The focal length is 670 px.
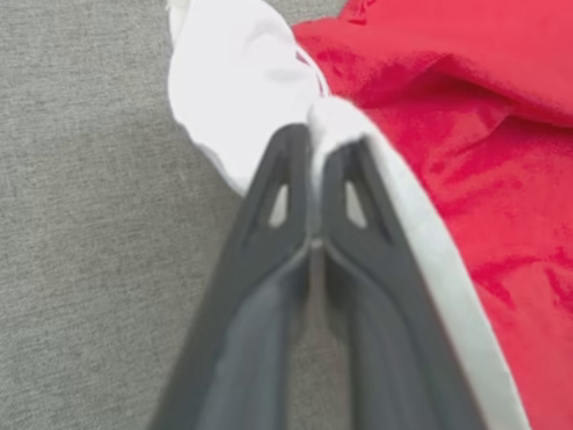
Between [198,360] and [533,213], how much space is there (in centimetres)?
25.2

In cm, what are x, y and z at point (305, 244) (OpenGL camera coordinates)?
(0.2, -0.3, -8.1)

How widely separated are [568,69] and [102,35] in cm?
22.2

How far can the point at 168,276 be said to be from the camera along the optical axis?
0.24 metres

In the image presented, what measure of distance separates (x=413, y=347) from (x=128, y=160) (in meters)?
0.19

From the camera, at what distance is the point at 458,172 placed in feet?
0.94

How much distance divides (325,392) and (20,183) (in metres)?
0.13

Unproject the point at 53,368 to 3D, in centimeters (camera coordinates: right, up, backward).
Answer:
(-7.3, -4.7, -21.7)

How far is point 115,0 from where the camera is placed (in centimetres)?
26.5

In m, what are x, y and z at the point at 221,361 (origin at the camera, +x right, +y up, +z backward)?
(-0.006, -0.014, -0.068)

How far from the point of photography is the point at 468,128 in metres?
0.28

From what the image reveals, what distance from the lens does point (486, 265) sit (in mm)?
274

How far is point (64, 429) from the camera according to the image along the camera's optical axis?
214mm

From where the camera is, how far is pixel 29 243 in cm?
22.5

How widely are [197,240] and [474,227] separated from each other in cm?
11.7

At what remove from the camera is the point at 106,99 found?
24.9 cm

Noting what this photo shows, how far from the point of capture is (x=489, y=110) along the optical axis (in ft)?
0.94
